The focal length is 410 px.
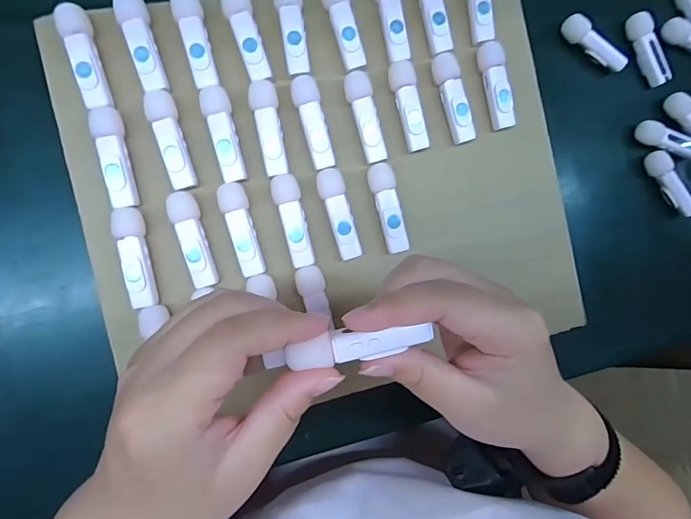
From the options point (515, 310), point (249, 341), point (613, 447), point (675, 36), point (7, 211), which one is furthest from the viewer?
point (675, 36)

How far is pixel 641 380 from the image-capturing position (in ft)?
1.85

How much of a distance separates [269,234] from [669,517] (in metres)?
0.34

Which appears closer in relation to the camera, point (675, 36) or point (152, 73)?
point (152, 73)

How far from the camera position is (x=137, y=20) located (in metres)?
0.26

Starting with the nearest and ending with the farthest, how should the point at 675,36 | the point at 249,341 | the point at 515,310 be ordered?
the point at 249,341 < the point at 515,310 < the point at 675,36

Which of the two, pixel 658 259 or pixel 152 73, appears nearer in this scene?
pixel 152 73

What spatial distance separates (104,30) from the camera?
27.0 cm

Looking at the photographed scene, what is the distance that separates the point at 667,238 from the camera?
392 millimetres

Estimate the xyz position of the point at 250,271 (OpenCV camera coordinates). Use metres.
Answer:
(-0.065, 0.008, 0.281)

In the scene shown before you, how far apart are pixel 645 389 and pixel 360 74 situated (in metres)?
0.57

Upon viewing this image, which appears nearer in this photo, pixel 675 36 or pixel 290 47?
pixel 290 47

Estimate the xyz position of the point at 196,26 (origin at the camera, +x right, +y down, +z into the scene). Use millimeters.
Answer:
(-99, -153, 271)

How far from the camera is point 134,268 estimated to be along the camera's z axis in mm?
266

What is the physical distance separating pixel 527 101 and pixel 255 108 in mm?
217

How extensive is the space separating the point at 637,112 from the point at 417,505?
0.40 meters

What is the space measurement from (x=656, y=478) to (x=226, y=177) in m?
0.37

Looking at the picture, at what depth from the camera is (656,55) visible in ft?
1.21

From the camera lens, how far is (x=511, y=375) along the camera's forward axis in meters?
0.18

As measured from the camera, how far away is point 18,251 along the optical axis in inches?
11.25

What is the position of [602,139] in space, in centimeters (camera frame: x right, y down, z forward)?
(24.2, -11.3, 38.8)

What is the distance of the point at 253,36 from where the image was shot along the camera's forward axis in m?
0.28

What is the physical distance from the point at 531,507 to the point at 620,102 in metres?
0.35
